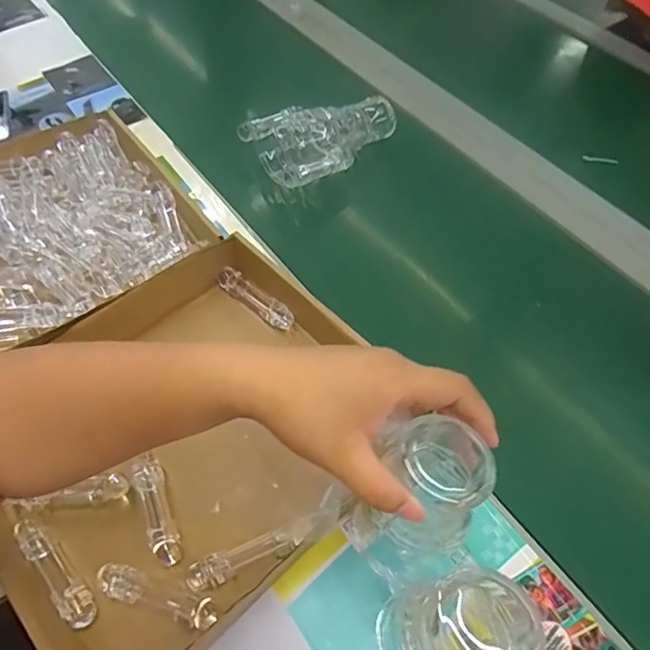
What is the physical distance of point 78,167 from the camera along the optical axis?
0.623 meters

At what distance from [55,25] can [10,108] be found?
233 mm

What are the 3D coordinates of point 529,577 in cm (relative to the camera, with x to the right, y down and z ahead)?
(15.9, 19.6, 40.1)

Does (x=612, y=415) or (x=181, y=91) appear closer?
(x=612, y=415)

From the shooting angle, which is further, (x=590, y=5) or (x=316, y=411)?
(x=590, y=5)

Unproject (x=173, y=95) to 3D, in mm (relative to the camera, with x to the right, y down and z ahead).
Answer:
(-441, -668, 1559)

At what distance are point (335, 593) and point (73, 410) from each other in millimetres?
249

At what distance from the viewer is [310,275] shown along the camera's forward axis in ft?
2.689

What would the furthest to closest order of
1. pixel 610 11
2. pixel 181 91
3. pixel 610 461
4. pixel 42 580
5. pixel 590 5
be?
1. pixel 181 91
2. pixel 590 5
3. pixel 610 11
4. pixel 610 461
5. pixel 42 580

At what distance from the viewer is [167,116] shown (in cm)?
163.1

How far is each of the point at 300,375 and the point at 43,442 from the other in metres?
0.155

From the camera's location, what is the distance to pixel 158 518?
42.2 centimetres

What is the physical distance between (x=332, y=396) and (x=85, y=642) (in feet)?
0.915

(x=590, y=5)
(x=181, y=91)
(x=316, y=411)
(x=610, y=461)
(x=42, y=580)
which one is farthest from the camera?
(x=181, y=91)

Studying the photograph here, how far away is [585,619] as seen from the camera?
384mm

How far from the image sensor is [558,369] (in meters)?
0.654

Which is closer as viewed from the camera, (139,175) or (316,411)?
(316,411)

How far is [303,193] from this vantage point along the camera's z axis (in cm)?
73.9

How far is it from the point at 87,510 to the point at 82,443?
155 mm

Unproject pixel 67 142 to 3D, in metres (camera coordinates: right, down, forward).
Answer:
(-0.302, -0.214, 0.630)

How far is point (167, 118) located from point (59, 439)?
1.539m

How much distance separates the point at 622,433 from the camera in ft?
1.983

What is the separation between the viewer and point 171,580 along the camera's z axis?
398mm
